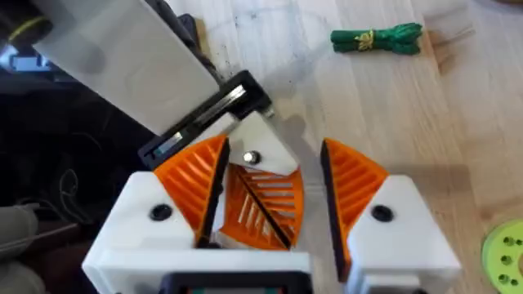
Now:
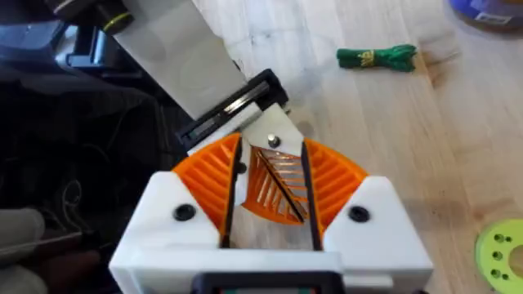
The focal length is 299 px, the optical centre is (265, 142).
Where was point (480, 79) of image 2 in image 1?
[492, 62]
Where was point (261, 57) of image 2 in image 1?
[246, 41]
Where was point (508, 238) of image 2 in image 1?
[518, 242]
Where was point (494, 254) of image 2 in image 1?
[503, 258]
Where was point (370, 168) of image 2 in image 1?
hidden
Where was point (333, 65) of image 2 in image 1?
[326, 49]
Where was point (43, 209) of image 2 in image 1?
[41, 200]
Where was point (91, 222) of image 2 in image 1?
[89, 211]
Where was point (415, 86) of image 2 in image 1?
[418, 72]
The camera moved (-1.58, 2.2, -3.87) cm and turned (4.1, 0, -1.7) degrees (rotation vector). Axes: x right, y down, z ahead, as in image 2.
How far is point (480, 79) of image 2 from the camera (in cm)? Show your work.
In image 1: (492, 62)
Lens distortion: small
With the camera's turn undone = (492, 62) rotated by (-4.1, 0, 1.7) degrees = (490, 91)
Shift in y = 91 − 79 = 12 px
Pixels from centre = 91 − 142 = -51 px
Depth = (focal length × move down − pixels from centre × move ahead) ÷ shift = (299 × 2.2 − (-51) × (-3.87)) ÷ 12 = (657.8 − 197.37) ÷ 12 = 460.43 ÷ 12 = 38.4 cm
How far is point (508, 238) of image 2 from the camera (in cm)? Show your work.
In image 1: (518, 242)
Lens distortion: small
With the camera's turn undone = (518, 242) rotated by (-4.1, 0, 1.7) degrees = (522, 274)
Shift in y = 274 − 238 = 36 px
Pixels from centre = 274 − 142 = 132 px
Depth = (focal length × move down − pixels from centre × move ahead) ÷ shift = (299 × 2.2 − 132 × (-3.87)) ÷ 36 = (657.8 − (-510.84)) ÷ 36 = 1168.64 ÷ 36 = 32.5 cm
